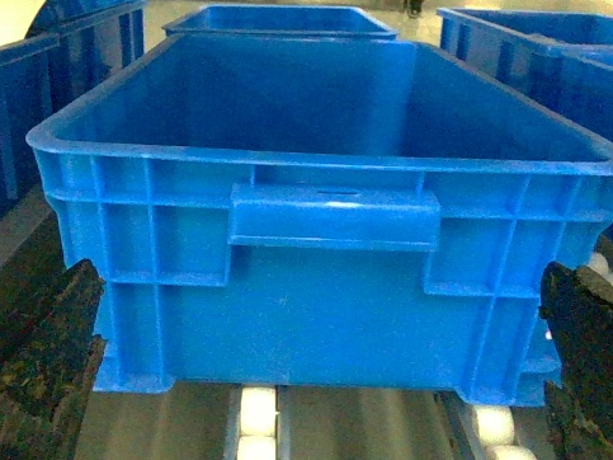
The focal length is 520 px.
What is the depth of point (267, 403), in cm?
31.4
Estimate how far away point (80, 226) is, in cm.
26.8
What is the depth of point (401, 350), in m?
0.301
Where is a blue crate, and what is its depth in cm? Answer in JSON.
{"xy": [282, 200], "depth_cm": 24.4}
